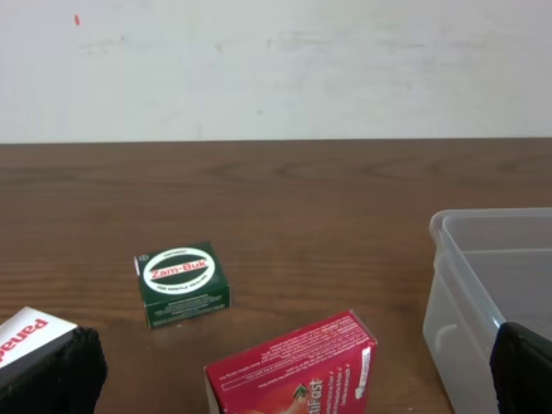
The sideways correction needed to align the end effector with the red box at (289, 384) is 1 mm right.
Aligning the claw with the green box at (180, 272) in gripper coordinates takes 86 mm left and 120 mm down.
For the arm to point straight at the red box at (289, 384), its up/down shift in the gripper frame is 92 mm down.
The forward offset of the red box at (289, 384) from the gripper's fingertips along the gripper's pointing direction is 66 mm.
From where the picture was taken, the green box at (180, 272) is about 324 mm away.
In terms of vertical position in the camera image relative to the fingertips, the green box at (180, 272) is further up.
